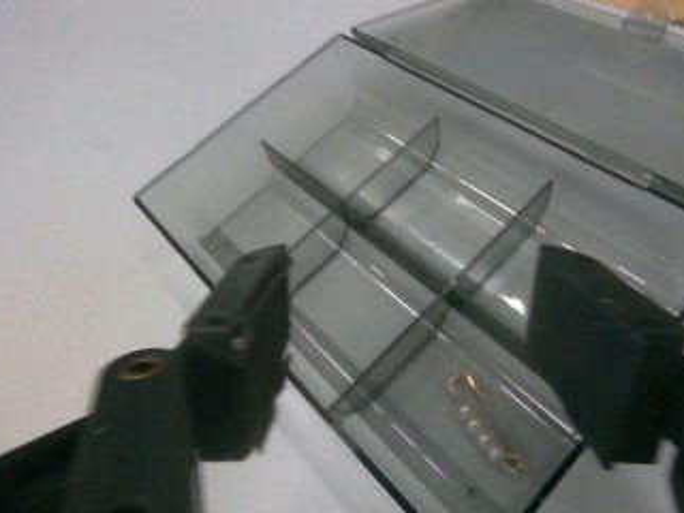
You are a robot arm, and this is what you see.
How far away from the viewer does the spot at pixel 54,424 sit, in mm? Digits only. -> 206
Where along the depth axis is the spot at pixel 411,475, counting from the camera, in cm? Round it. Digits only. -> 16
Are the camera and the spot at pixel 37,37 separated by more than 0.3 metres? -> yes
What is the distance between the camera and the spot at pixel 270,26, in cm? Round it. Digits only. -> 32
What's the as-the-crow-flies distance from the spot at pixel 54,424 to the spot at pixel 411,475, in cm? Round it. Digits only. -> 16
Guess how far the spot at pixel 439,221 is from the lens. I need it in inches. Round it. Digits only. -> 8
